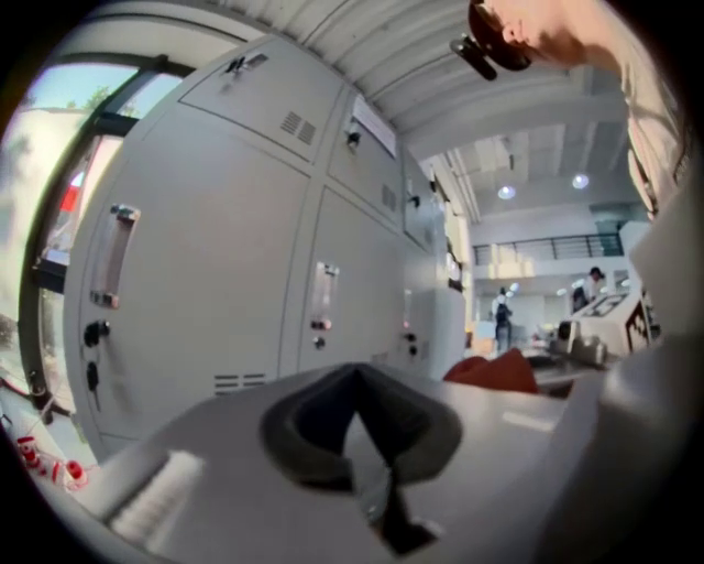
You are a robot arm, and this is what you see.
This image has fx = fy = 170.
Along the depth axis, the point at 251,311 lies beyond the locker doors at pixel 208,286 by 3 cm.
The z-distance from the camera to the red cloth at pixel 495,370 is 8 cm.
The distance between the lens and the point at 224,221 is 17 cm.
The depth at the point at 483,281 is 524 cm.
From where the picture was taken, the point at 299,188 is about 25 cm away.
